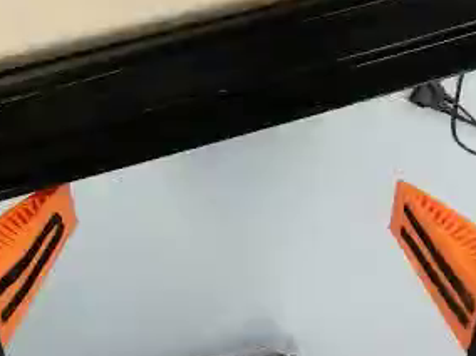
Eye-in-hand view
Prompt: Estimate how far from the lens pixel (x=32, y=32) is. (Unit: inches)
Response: 4.9 in

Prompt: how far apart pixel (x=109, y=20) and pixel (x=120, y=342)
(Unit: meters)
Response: 1.020 m

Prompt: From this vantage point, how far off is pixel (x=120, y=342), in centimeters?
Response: 102.0 cm

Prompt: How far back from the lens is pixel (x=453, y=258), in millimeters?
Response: 140 mm

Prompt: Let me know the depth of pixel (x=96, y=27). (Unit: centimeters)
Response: 12.6 cm

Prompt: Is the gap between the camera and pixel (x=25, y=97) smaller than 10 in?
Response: Yes

